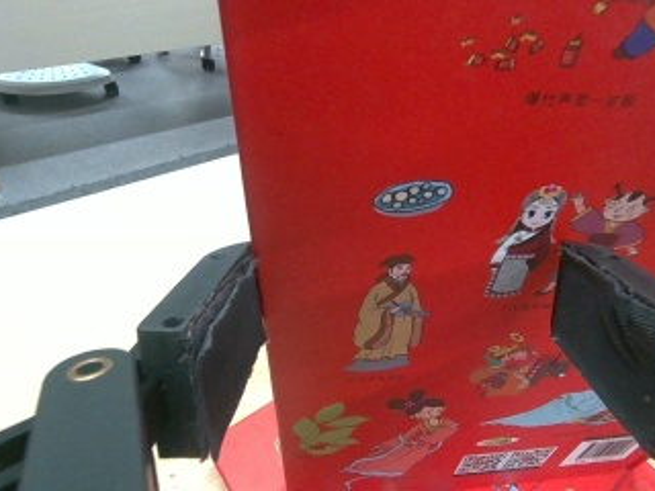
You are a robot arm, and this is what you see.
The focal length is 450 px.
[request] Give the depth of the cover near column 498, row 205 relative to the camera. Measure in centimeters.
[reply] 9.1
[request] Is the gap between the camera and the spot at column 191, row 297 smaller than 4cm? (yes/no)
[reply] No
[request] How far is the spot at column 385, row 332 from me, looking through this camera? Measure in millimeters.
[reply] 117
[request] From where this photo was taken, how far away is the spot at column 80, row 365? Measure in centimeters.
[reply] 6.7
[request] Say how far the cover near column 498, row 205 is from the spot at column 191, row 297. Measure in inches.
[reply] 2.5
